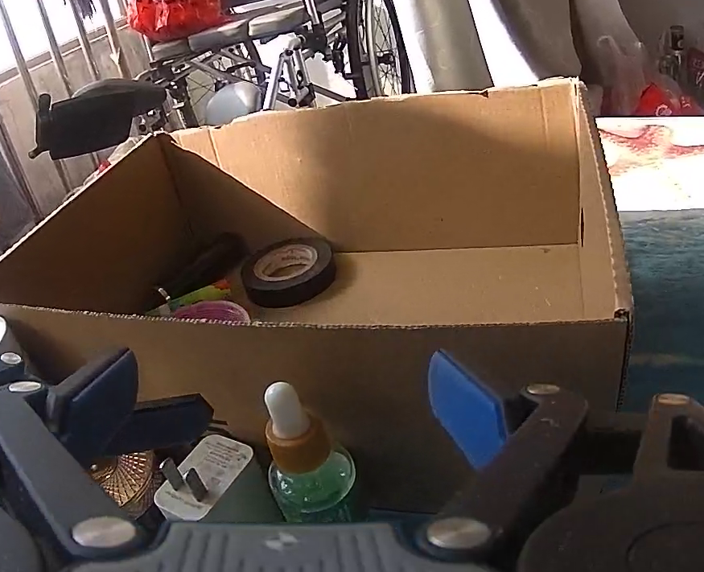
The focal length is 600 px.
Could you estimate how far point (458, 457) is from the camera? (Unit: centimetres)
It's about 22.3 centimetres away.
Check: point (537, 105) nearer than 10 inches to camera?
no
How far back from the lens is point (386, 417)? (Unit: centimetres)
Around 21.8 centimetres.
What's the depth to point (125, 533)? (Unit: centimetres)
Roughly 5.6 centimetres from the viewpoint.
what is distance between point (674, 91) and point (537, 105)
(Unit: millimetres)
The distance is about 1330 millimetres.
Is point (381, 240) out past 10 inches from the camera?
yes
